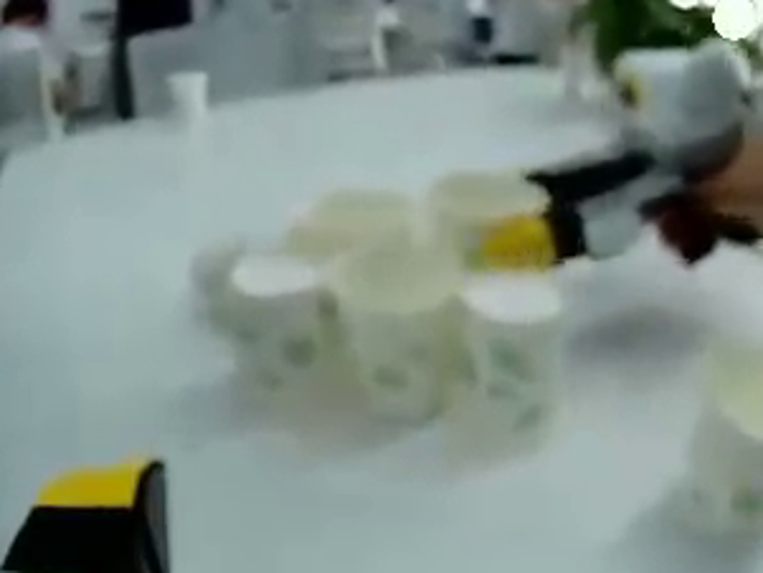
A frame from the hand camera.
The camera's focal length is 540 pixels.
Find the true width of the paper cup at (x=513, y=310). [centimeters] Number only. 4.7
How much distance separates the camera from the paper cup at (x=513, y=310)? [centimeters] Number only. 26.4
